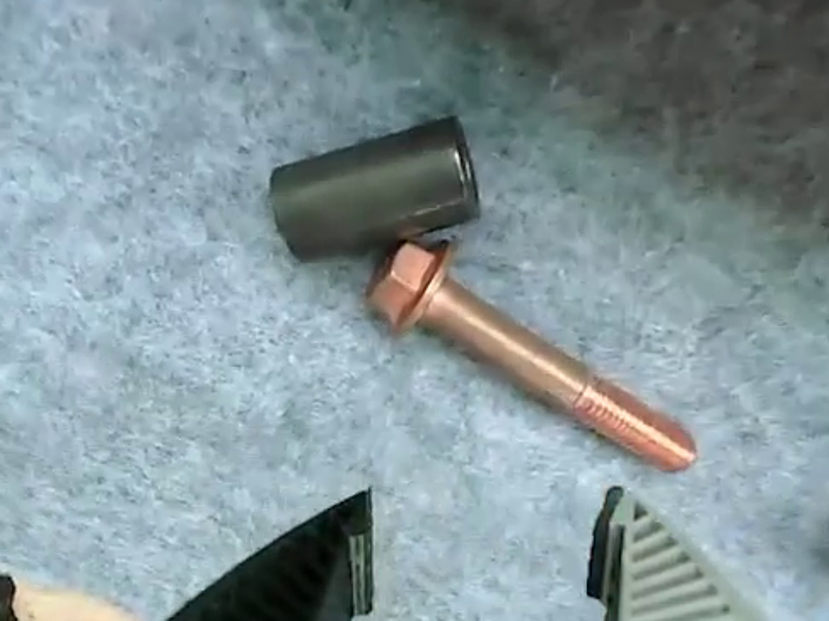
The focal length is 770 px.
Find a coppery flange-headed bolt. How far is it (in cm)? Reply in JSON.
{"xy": [521, 348], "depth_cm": 14.8}
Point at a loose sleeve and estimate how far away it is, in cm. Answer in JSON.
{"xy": [376, 185], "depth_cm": 13.2}
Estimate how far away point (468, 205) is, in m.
0.132
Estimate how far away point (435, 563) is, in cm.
18.5
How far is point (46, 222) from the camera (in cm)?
15.0
